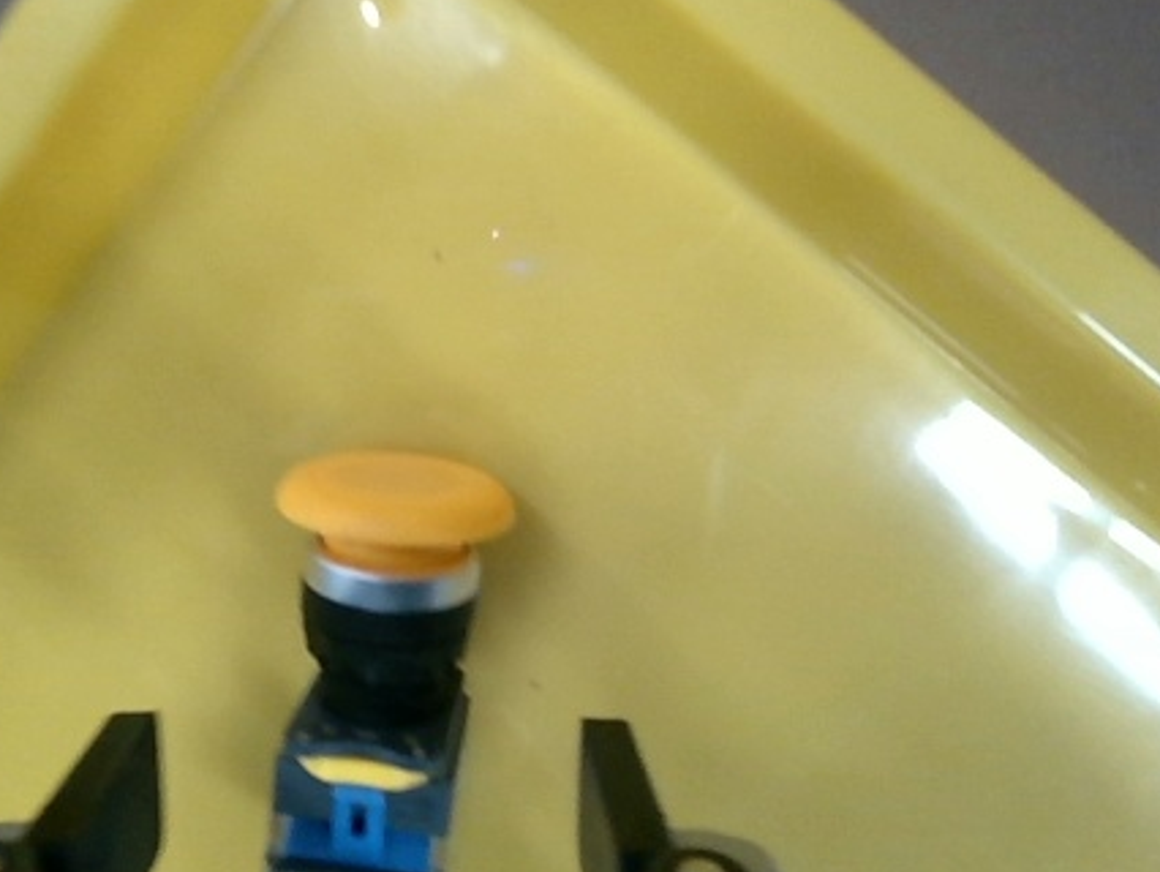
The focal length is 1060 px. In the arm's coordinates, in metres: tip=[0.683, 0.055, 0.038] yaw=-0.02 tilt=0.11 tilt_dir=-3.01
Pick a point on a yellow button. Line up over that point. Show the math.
Yellow button: pixel (377, 748)
Where the gripper would land: (376, 766)
Gap right in the image ≈ 0.000 m
Gap up in the image ≈ 0.003 m
Image right, in the arm's axes = (cos(yaw), sin(yaw)) = (cos(-0.02), sin(-0.02)) = (1.000, -0.020)
Image up, in the arm's axes = (-sin(yaw), cos(yaw)) = (0.020, 1.000)
Move = gap right × image right + gap up × image up = 0.000 × (1.000, -0.020) + 0.003 × (0.020, 1.000) = (0.000, 0.003) m
Target = tip + move = (0.683, 0.055) + (0.000, 0.003) = (0.683, 0.058) m
Distance to move = √(0.000² + 0.003²) = 0.003 m
Lined up before the move (within 0.02 m)? 0.003 < 0.02, so yes
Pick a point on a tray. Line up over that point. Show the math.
Tray: pixel (791, 186)
Where the gripper would land: (376, 766)
Gap right in the image ≈ 0.065 m
Gap up in the image ≈ 0.089 m
Image right, in the arm's axes = (cos(yaw), sin(yaw)) = (cos(-0.02), sin(-0.02)) = (1.000, -0.020)
Image up, in the arm's axes = (-sin(yaw), cos(yaw)) = (0.020, 1.000)
Move = gap right × image right + gap up × image up = 0.065 × (1.000, -0.020) + 0.089 × (0.020, 1.000) = (0.067, 0.088) m
Target = tip + move = (0.683, 0.055) + (0.067, 0.088) = (0.750, 0.143) m
Distance to move = √(0.067² + 0.088²) = 0.111 m
Lined up before the move (within 0.02 m)? 0.111 ≥ 0.02, so no
